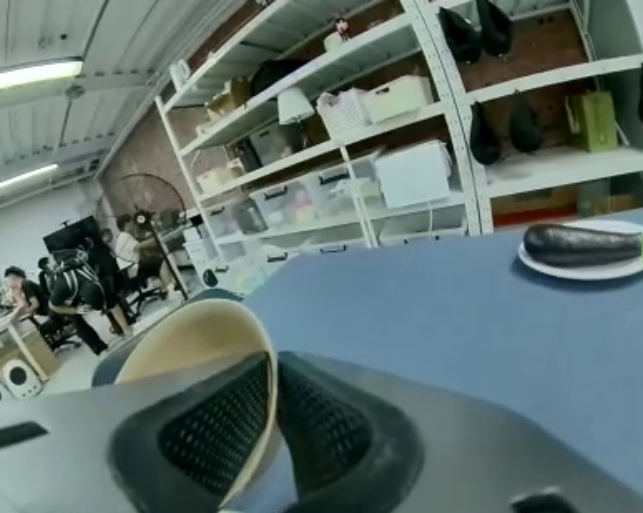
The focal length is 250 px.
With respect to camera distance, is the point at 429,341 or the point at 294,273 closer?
the point at 429,341

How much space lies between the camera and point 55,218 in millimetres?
3101

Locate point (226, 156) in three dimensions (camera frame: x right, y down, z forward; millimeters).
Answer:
(-966, -1030, 2332)

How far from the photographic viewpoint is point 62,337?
2.13 metres

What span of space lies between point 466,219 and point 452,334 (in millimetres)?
1098

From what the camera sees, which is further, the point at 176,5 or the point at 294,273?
the point at 176,5

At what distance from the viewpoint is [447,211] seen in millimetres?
1189

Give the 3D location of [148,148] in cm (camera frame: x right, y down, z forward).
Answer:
(-249.4, -155.1, 289.2)

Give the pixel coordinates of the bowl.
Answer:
(181, 349)

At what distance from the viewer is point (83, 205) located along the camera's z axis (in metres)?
3.53

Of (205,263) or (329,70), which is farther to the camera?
(205,263)

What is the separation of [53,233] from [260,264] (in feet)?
15.42

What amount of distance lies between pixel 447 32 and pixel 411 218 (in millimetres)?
870

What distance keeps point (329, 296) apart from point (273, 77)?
4.463 feet

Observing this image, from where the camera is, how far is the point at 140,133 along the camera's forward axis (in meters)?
2.82

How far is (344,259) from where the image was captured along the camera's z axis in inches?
17.96

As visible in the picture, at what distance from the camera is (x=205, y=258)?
2.46 metres

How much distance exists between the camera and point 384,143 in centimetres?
160.7
